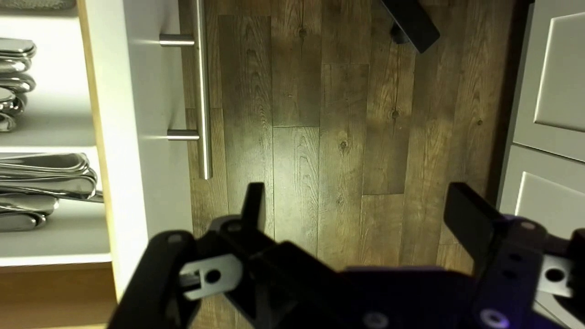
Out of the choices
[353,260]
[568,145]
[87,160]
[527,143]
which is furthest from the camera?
[353,260]

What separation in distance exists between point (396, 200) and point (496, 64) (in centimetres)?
53.8

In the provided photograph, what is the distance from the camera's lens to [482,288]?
0.256ft

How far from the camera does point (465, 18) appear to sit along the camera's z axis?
3.360 feet

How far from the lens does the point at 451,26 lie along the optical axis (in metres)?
1.026

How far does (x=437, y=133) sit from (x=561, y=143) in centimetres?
33.4

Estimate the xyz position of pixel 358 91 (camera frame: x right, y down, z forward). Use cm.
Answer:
(20.0, -23.2, 104.9)

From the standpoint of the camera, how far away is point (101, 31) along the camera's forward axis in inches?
7.54

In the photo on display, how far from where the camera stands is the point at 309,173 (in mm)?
1103

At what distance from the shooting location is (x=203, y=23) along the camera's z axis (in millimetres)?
264

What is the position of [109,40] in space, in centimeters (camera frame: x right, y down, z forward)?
(-10.7, -7.2, 19.4)

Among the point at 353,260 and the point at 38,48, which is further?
the point at 353,260

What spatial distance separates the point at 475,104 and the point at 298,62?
1.974 feet

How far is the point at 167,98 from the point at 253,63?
0.756 m

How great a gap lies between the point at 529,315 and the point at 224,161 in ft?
3.383

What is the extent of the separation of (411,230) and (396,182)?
0.197 m

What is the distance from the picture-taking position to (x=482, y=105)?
1.106m

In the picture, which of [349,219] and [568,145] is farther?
[349,219]

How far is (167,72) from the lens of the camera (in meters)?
0.283

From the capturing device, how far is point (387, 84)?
1.053 metres

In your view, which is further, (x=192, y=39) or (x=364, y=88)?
(x=364, y=88)

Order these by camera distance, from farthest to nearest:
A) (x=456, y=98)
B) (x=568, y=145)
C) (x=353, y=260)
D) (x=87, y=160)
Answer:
(x=353, y=260), (x=456, y=98), (x=568, y=145), (x=87, y=160)

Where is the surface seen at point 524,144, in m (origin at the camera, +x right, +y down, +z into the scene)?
(0.671, -0.062, 0.979)
